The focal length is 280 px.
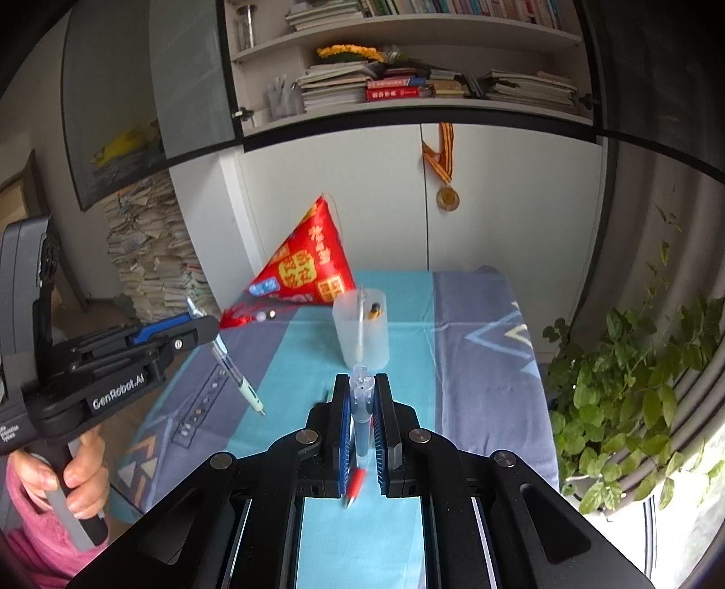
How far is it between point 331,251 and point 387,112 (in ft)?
1.374

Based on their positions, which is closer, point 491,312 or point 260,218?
point 491,312

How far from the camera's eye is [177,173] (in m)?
0.670

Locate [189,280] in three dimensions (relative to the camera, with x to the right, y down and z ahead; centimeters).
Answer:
(-76.4, -13.1, 108.3)

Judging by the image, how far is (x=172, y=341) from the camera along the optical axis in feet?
0.445

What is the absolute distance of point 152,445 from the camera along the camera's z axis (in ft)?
0.967

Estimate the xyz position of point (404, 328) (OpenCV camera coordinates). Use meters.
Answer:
(0.073, 0.030, 0.446)

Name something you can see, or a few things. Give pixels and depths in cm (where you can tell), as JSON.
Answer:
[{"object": "slimmer clear pen", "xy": [362, 416]}, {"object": "translucent pen cup", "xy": [361, 333], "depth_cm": 34.6}]

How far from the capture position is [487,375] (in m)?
0.347

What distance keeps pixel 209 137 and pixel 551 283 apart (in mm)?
1087

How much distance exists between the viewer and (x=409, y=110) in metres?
0.554

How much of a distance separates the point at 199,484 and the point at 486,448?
0.988ft

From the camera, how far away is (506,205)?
2.065 ft

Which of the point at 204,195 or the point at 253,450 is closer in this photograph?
the point at 253,450

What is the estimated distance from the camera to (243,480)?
0.209 feet

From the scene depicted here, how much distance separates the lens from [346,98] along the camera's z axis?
591 millimetres

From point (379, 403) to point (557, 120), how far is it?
81.7 centimetres

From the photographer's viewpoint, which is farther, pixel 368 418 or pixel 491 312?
pixel 491 312
